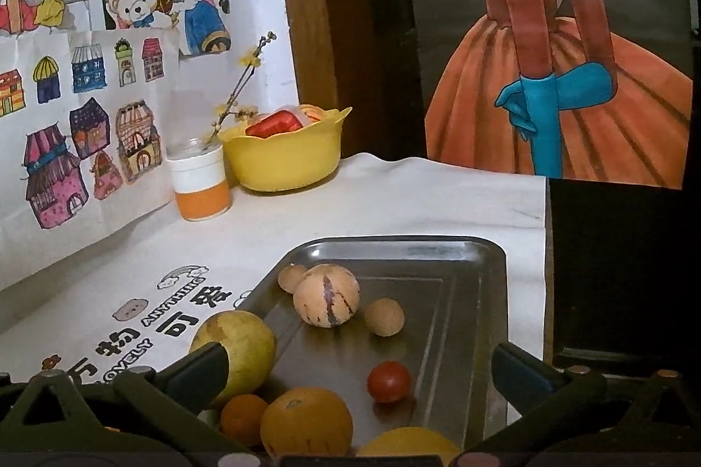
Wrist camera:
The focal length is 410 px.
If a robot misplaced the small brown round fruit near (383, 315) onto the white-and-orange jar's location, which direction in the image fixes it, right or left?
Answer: Right.
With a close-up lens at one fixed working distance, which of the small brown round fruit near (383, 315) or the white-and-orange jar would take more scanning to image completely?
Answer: The white-and-orange jar.
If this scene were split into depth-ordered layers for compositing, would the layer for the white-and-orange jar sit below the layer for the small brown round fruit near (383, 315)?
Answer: Yes.
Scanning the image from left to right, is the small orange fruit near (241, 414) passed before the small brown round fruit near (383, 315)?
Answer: Yes.
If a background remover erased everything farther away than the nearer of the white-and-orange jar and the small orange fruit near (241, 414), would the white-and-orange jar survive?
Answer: No.
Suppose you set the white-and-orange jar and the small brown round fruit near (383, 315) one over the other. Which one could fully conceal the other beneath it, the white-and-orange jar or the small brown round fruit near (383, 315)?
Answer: The white-and-orange jar.
